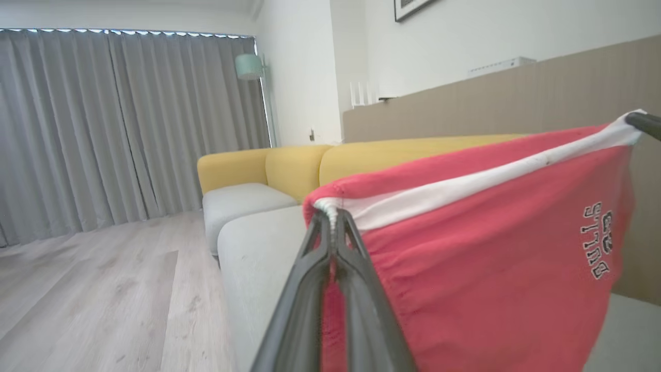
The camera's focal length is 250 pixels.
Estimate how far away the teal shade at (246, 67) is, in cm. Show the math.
Actual size ≈ 28.0 cm
Edge pixels: (235, 67), (262, 67)
Apparent size = 262 - 235 = 27 px
Distance = focal length × actual size / apparent size = 250 × 28.0 / 27 = 259.3 cm
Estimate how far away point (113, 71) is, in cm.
251.1
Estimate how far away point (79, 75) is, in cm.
236.6
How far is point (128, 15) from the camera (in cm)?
245.2
